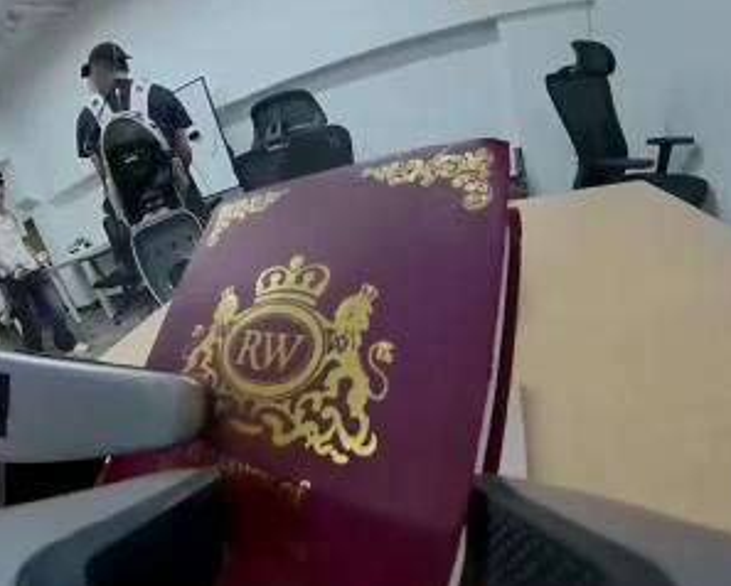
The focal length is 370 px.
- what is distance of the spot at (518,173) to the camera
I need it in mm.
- Roughly 2357 millimeters
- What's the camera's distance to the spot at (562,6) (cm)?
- Roughly 186.9 centimeters
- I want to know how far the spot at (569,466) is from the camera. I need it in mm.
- Roughly 206 millimeters
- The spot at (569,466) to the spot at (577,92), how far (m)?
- Roughly 1.793 meters
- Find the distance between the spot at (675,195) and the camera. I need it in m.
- Roughly 1.339 meters
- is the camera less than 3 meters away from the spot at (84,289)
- No
